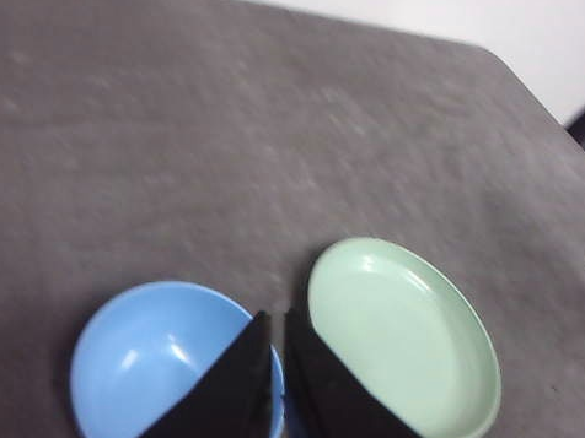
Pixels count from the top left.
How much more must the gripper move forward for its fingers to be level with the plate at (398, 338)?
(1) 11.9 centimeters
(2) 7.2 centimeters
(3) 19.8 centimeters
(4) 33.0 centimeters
4
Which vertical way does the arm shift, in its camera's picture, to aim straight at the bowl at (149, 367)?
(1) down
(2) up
1
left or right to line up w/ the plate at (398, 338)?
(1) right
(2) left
1
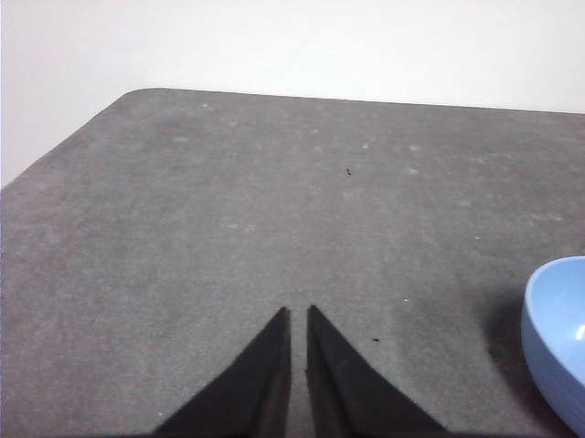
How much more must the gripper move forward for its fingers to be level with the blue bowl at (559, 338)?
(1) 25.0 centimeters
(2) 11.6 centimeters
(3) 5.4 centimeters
2
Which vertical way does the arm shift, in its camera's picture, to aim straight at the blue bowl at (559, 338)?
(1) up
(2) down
2
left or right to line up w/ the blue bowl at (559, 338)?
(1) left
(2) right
2
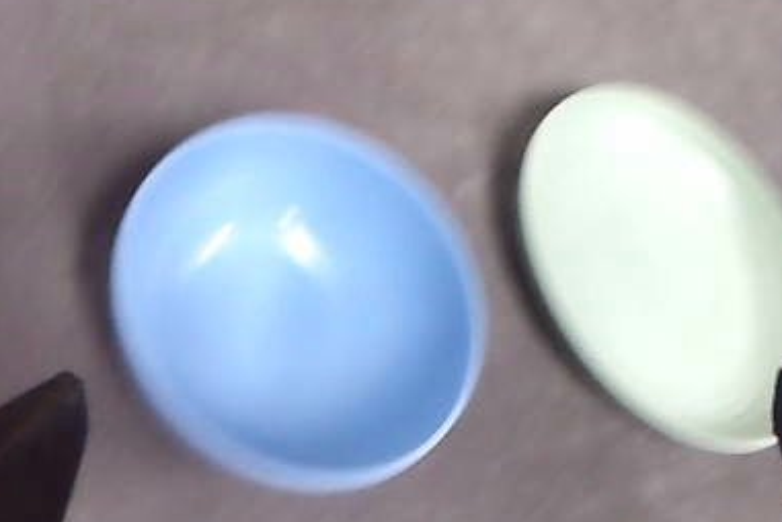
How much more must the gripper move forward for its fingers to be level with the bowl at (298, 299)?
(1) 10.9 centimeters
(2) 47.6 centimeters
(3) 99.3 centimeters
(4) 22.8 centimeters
4
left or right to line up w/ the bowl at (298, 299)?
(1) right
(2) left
2
